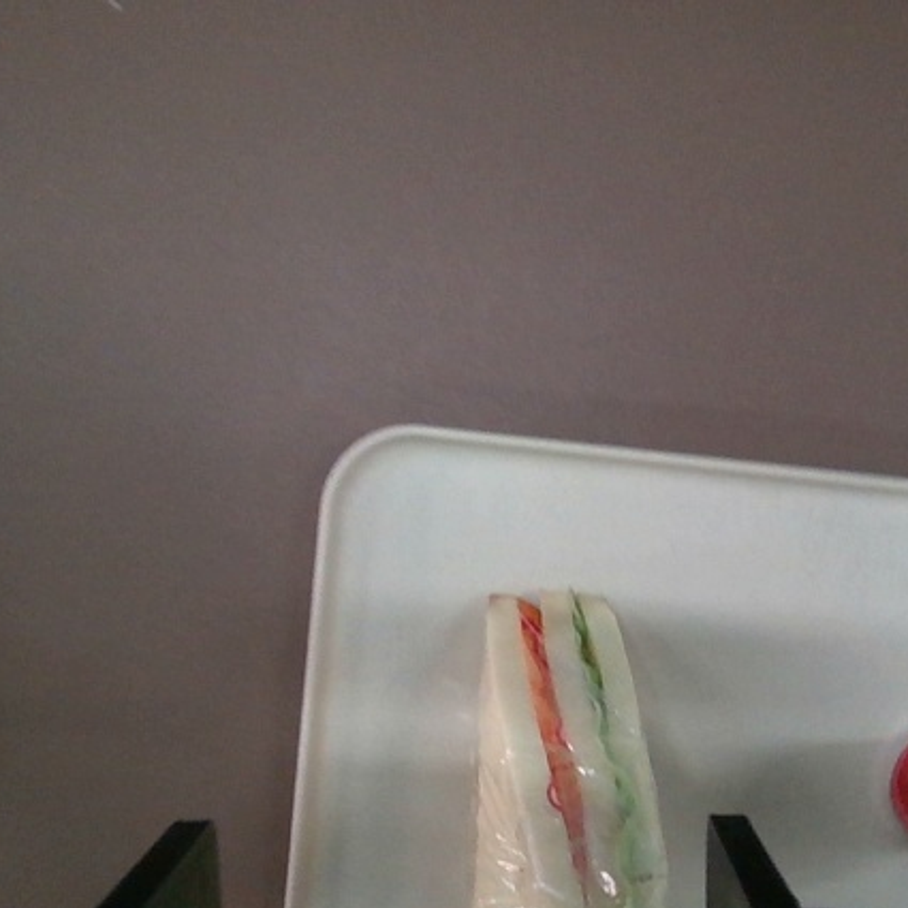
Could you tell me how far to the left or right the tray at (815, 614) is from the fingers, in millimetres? 126 mm right.
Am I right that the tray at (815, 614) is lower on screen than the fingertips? No.
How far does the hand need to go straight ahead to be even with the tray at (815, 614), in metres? 0.154 m.
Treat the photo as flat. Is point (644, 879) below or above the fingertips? Below.
